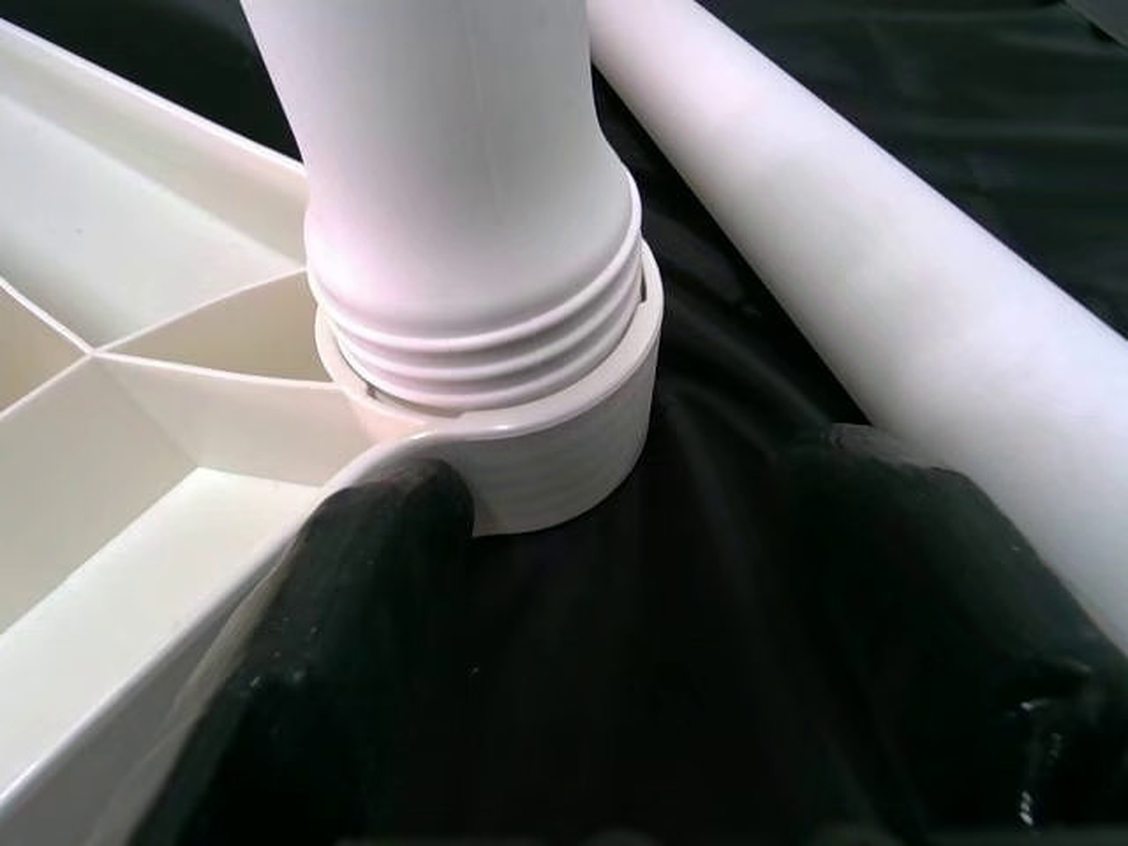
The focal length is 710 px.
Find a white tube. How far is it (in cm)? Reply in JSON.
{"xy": [471, 219], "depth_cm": 8.0}
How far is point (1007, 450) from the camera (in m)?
0.10
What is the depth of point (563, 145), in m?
0.08
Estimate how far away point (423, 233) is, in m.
0.08
